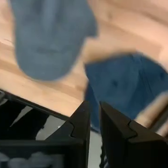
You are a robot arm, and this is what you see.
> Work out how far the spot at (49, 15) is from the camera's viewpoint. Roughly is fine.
Close to 28 centimeters.
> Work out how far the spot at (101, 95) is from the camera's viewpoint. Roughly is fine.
Close to 37 centimeters.
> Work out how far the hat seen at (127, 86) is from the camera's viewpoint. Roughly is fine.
Close to 36 centimeters.
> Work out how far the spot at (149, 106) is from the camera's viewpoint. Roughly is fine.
Close to 38 centimeters.
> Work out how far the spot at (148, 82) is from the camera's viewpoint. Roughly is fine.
Close to 35 centimeters.
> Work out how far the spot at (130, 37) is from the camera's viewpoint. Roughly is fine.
Close to 32 centimeters.
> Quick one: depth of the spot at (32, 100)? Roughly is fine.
About 44 centimeters from the camera.
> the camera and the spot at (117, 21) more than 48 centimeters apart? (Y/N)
N
